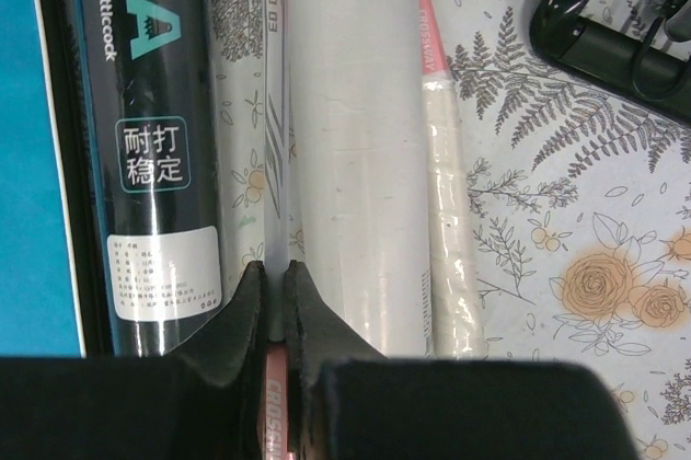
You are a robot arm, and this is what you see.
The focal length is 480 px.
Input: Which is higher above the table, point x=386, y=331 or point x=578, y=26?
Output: point x=386, y=331
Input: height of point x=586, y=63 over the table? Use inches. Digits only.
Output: 0.8
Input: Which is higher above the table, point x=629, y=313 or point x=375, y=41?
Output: point x=375, y=41
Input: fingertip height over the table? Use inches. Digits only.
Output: 4.8
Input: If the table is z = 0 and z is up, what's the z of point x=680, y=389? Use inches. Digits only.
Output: 0.0
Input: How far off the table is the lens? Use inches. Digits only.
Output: 10.6
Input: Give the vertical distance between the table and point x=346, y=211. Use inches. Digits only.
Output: 1.9
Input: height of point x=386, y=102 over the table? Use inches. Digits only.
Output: 2.0
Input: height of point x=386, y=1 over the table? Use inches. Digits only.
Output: 2.1
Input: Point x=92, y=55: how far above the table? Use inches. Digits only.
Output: 1.5
